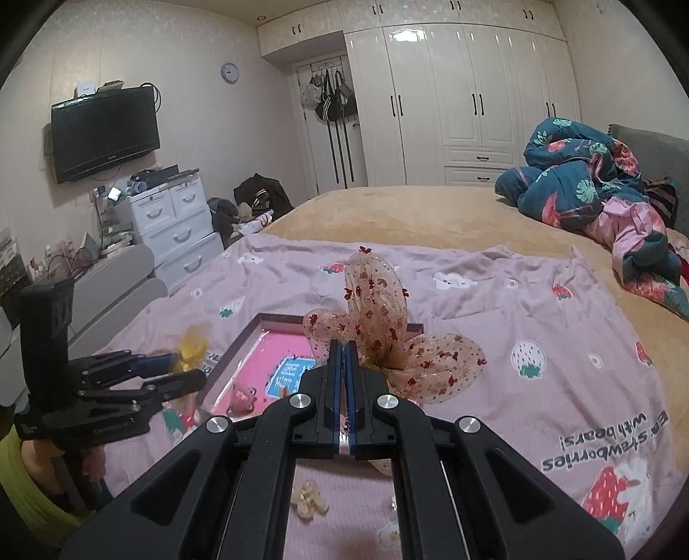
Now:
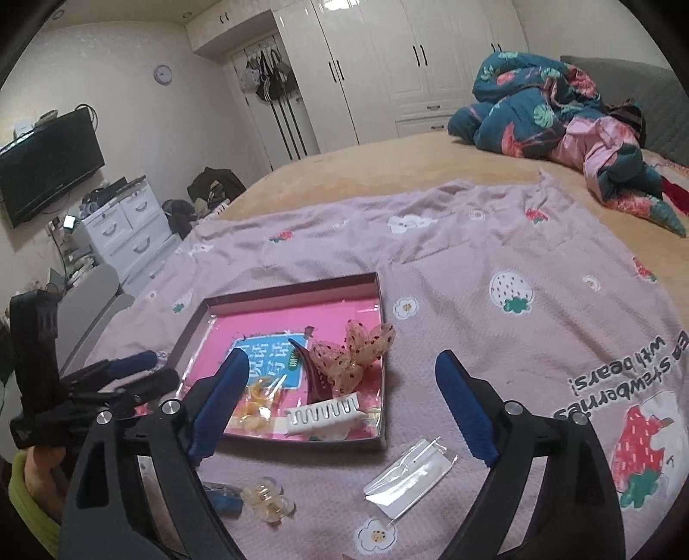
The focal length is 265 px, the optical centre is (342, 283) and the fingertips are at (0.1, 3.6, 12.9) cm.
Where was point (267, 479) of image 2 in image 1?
[309, 482]
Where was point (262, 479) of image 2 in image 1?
[305, 482]
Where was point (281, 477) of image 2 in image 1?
[321, 481]
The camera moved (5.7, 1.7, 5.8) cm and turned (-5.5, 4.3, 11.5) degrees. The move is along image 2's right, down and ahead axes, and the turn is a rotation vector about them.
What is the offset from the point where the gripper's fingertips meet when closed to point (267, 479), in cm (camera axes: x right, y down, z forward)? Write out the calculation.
Same point in image 1: (309, 482)
Lens distortion: too large to triangulate
Depth ~ 19.2 cm
Right of the camera ~ -7.1 cm
Down from the camera ~ 18.5 cm
Offset = (right, down, depth) - fingertips = (-7.1, 18.5, 19.2) - (0.1, 3.6, 12.9) = (-7.2, 14.9, 6.3) cm
Would the fingertips close on that exact spot? no
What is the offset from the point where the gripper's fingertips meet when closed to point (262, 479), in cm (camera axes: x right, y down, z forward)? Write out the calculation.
Same point in image 1: (305, 482)
Lens distortion: too large to triangulate
Depth ~ 18.5 cm
Right of the camera ~ -7.3 cm
Down from the camera ~ 18.0 cm
Offset = (right, down, depth) - fingertips = (-7.3, 18.0, 18.5) - (0.1, 3.6, 12.9) = (-7.4, 14.4, 5.6) cm
Would the fingertips close on that exact spot? no
